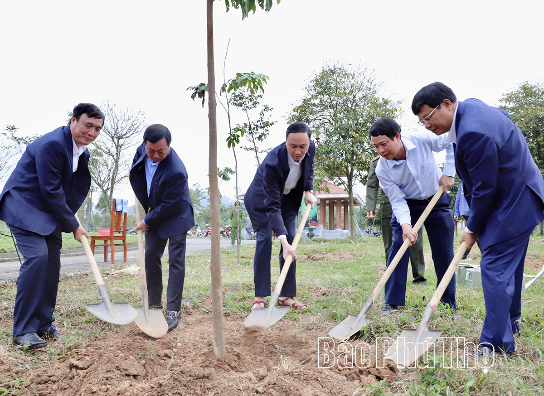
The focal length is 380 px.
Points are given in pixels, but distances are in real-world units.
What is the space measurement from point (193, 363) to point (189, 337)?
505mm

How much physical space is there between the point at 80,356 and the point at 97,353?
3.7 inches

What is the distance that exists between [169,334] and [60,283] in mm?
2965

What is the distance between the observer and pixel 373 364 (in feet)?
6.89

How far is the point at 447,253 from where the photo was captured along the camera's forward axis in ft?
10.00

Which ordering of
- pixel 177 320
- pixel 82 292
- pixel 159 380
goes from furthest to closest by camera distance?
pixel 82 292, pixel 177 320, pixel 159 380

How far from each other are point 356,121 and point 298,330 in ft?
39.5

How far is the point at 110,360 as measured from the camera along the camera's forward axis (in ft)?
6.89

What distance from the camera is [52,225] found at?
2588 millimetres

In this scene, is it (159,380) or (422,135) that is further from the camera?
(422,135)

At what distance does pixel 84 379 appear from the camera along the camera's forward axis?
1948 millimetres

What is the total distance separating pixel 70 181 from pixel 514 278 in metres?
3.01

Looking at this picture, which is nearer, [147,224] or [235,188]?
[147,224]

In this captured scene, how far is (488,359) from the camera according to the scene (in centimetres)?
204

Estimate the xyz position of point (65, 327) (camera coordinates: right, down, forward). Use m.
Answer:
(-1.58, 0.99, 2.88)

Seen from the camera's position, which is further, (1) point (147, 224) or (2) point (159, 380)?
(1) point (147, 224)

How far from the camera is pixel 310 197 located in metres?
3.40

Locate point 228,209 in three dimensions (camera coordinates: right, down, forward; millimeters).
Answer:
(-5575, 1473, 48094)

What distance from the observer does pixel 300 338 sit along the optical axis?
2592mm

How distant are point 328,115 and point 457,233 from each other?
761 centimetres

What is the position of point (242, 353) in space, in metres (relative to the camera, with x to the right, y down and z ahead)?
(-0.18, 0.93, 2.25)

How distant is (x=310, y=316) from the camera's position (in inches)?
122

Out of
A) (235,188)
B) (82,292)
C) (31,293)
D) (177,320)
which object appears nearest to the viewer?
(31,293)
